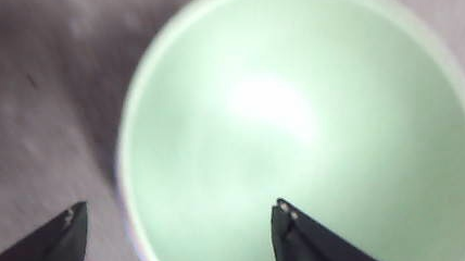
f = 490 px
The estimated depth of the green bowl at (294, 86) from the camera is 29 centimetres.
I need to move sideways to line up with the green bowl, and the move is 7 centimetres right.
